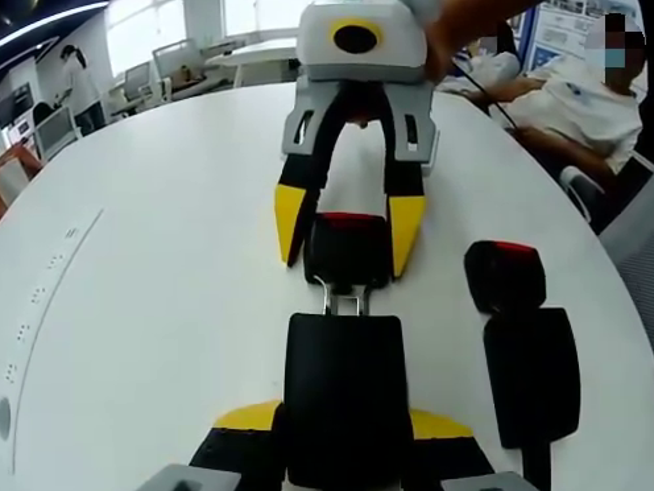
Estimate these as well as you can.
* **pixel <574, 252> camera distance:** 0.192 metres
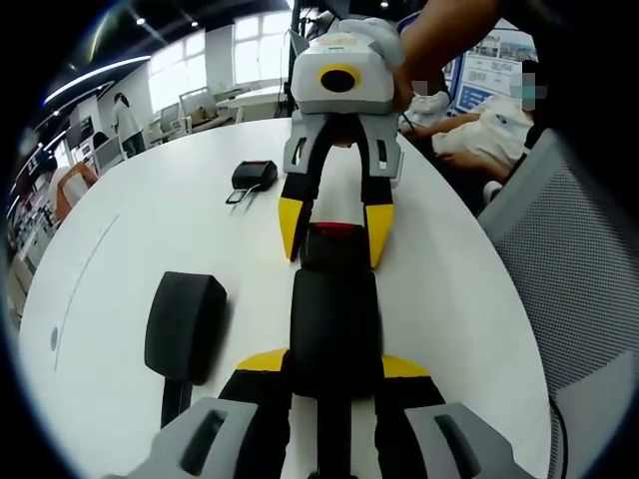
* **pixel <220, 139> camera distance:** 0.411 metres
